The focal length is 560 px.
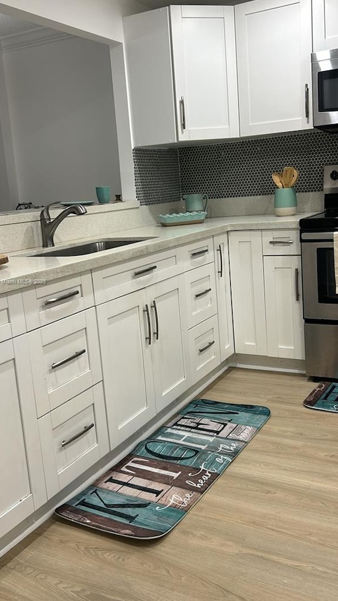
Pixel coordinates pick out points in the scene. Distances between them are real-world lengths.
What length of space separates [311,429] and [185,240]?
1.09 metres

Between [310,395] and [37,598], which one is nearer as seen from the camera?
[37,598]

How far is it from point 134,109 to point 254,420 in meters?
2.02

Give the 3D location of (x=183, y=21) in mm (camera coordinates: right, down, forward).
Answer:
(85, -1647, 3254)

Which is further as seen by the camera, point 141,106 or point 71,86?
point 71,86

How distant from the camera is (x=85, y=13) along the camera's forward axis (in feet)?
10.0

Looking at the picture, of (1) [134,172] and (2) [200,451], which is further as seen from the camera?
(1) [134,172]

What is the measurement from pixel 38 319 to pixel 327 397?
1.70 meters

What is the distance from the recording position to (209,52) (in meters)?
3.35

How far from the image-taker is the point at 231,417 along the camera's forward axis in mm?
2808

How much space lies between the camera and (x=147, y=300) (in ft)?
8.36

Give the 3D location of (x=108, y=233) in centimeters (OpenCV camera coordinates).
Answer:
(-37, -40, 334)

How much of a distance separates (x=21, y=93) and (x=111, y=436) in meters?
3.70

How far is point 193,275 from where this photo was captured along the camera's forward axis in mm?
2966

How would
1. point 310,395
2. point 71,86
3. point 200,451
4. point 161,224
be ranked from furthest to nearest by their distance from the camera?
point 71,86 > point 161,224 > point 310,395 > point 200,451

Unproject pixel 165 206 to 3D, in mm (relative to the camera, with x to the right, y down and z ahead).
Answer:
(-24, -663, 3926)

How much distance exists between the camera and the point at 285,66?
3262 mm

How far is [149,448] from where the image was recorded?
8.37 ft

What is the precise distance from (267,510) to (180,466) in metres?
0.45

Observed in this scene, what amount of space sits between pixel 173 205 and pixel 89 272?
1996 mm

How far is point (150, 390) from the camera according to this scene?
259 centimetres

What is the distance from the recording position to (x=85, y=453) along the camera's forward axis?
2.17 metres

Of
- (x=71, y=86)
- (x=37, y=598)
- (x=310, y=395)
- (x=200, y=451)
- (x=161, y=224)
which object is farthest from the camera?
(x=71, y=86)
